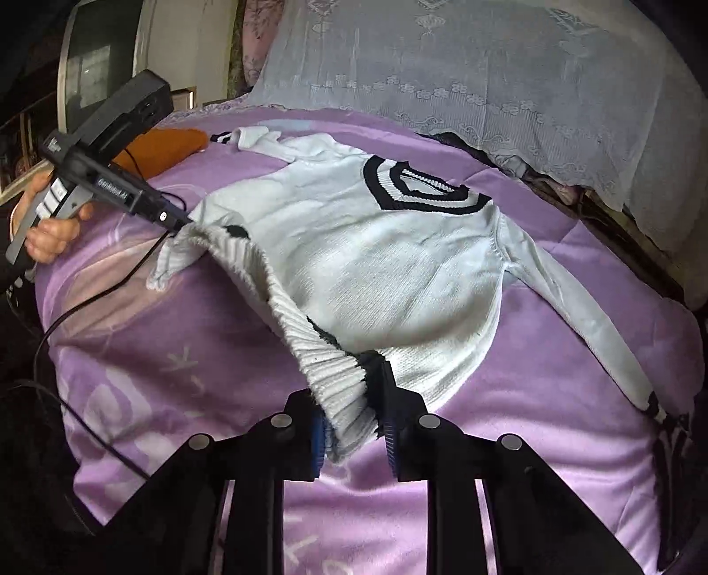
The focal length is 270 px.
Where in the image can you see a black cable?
(87, 302)

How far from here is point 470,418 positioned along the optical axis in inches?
6.30

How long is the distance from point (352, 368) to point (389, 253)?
0.163 metres

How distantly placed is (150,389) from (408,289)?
20.7 centimetres

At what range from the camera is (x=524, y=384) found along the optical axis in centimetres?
18.2

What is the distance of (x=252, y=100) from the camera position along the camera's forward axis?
89.5cm

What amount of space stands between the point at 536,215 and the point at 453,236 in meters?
0.284

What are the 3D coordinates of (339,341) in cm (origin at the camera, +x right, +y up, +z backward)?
(-1.1, -2.7, -17.8)

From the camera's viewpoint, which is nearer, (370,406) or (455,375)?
(370,406)

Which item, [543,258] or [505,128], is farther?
[505,128]

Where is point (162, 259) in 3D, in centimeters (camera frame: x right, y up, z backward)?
(-15.4, 3.3, -17.7)

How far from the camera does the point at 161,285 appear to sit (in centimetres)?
17.9

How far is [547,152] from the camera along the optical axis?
1.660 ft

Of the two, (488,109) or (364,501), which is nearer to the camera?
(364,501)

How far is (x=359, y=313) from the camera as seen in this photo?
0.651 feet

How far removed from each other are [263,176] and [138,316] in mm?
264

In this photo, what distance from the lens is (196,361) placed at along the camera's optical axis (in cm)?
14.8

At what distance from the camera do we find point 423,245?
0.281m
